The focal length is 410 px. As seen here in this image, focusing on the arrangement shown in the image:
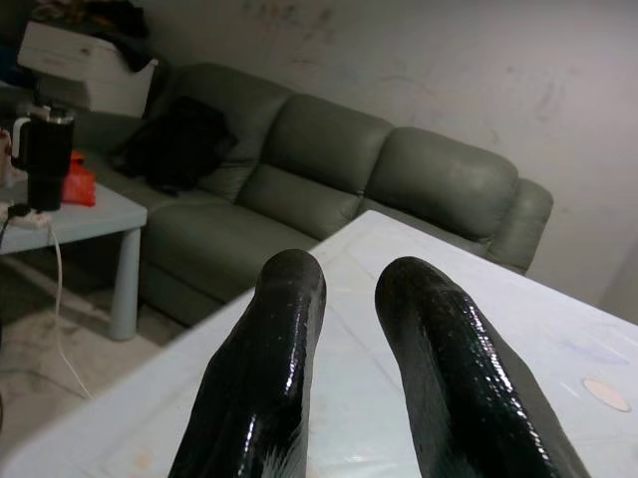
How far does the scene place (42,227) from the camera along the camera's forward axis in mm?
883

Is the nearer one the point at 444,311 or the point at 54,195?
the point at 444,311

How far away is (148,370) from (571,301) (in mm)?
800

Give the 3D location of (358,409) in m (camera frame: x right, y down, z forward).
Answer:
(0.024, 0.127, 0.297)

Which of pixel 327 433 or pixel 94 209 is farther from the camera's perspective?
pixel 94 209

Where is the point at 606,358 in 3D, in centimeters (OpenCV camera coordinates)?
(39.9, 17.1, 57.1)

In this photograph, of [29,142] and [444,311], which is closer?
[444,311]

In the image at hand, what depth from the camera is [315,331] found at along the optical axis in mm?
81

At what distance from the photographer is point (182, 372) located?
27.5cm

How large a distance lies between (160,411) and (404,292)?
0.701 ft

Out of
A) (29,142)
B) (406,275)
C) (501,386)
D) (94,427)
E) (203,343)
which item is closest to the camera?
(501,386)

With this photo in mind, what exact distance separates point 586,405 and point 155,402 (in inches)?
16.71

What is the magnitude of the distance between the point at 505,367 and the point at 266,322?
3.9 cm

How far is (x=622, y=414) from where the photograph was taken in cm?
43.1

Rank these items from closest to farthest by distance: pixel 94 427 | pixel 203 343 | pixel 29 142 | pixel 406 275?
pixel 406 275, pixel 94 427, pixel 203 343, pixel 29 142

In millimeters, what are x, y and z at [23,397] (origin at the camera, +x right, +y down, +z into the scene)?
(-737, 390, 972)

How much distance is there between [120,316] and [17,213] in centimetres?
46.6

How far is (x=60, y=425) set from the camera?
8.37 inches

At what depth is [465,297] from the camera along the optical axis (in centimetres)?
7.8

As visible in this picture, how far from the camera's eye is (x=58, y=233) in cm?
91.4

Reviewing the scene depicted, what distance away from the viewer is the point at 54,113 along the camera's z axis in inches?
35.43

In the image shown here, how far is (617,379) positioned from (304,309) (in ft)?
1.971

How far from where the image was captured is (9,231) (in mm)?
839
